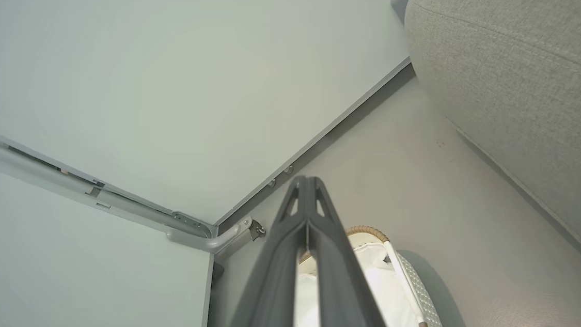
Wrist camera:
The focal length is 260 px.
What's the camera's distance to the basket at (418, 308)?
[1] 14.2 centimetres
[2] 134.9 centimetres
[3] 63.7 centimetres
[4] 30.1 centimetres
[4]
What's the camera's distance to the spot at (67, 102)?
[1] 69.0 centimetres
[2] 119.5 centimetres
[1]
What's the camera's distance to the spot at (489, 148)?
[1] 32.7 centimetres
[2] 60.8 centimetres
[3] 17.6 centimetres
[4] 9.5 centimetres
[1]
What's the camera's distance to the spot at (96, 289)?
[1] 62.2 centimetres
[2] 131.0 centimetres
[1]
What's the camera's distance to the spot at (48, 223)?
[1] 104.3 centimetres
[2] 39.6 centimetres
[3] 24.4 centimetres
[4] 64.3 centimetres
[4]
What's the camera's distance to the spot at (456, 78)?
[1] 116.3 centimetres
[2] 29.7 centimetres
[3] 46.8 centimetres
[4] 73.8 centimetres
[2]
